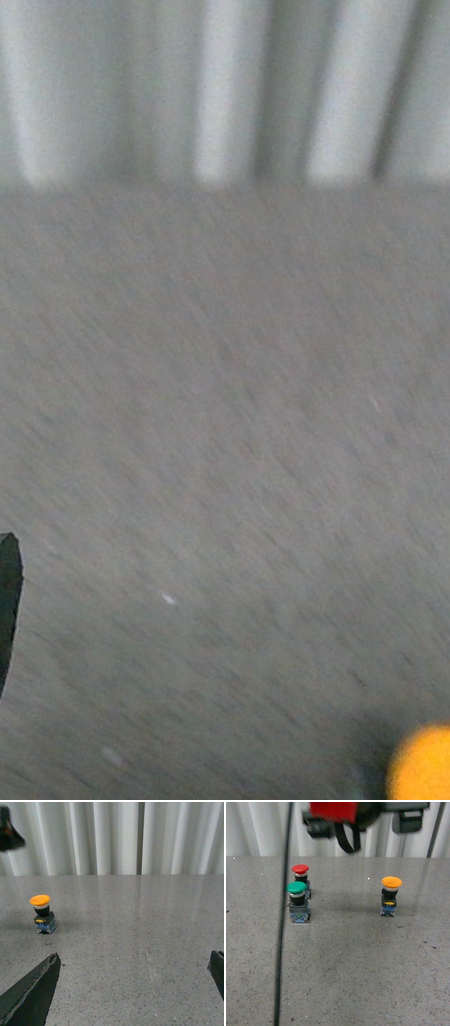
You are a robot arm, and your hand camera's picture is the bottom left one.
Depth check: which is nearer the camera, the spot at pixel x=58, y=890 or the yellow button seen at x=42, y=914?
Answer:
The yellow button seen at x=42, y=914.
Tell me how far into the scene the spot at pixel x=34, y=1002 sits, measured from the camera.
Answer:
0.074 m.
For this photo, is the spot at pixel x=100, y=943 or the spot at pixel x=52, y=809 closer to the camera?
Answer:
The spot at pixel x=100, y=943.
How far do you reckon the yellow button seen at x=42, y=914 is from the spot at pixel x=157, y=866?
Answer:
0.534 m.
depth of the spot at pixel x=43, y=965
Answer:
0.085 m.
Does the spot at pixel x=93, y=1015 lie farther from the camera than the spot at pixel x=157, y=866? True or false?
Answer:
False.
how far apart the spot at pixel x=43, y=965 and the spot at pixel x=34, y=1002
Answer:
0.016 m.
